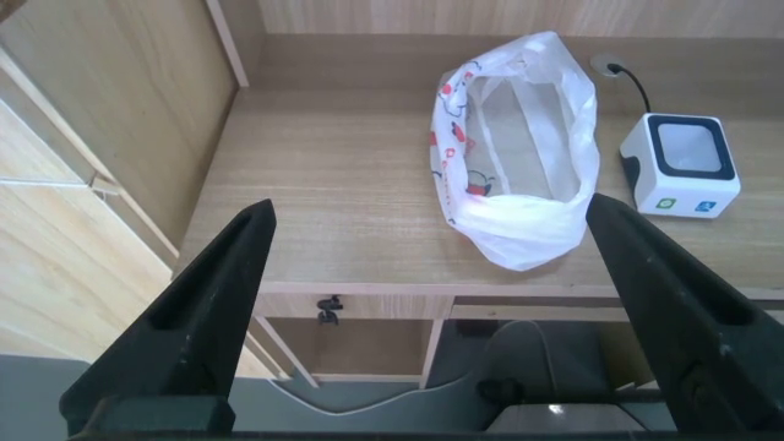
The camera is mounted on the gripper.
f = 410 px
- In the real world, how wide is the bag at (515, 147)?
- 0.190 metres
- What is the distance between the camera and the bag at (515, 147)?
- 0.533 metres
